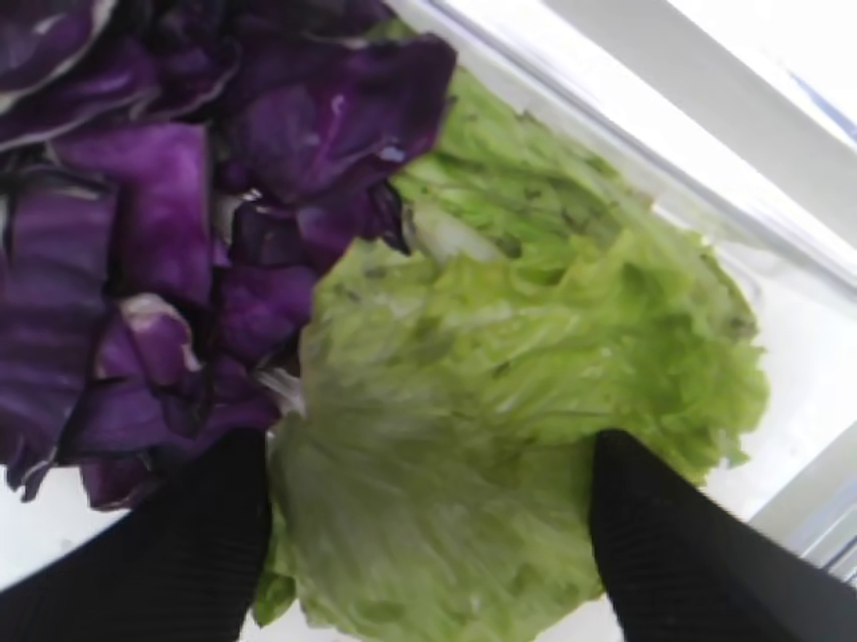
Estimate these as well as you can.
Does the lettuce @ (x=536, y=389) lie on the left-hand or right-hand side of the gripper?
Right, judging by the image.
